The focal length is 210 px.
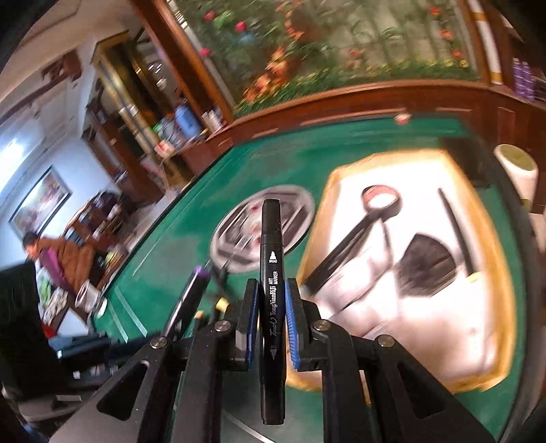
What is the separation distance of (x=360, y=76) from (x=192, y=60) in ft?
3.950

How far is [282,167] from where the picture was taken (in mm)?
473

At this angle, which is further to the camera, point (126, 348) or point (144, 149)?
point (144, 149)

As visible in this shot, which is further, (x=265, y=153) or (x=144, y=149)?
(x=144, y=149)

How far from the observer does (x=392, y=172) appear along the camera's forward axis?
0.865 feet

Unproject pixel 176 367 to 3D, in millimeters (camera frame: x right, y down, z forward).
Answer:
(-38, 54, 64)

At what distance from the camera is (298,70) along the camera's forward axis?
1019 millimetres

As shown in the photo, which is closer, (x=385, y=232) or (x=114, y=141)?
(x=385, y=232)

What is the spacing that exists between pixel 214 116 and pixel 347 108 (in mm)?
1045

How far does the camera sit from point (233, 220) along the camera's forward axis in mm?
397

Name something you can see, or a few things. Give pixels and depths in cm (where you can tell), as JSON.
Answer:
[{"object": "thin black stick", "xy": [457, 231]}, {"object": "black handle", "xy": [344, 250], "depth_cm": 20.3}, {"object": "black brush", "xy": [427, 262], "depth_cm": 16.1}, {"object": "tray", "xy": [427, 334], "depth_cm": 12.8}, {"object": "black art marker", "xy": [271, 273], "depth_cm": 12.1}, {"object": "white cup", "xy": [517, 170]}]

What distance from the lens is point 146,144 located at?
6.632ft

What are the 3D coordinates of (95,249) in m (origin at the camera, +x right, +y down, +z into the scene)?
(-1.541, 0.174, 1.347)

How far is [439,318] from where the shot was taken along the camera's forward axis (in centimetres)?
13.1

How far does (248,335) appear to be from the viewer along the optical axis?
0.249ft

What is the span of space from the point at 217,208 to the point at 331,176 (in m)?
0.273

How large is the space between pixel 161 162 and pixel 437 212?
257.1 centimetres

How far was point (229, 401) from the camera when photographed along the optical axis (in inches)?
6.38
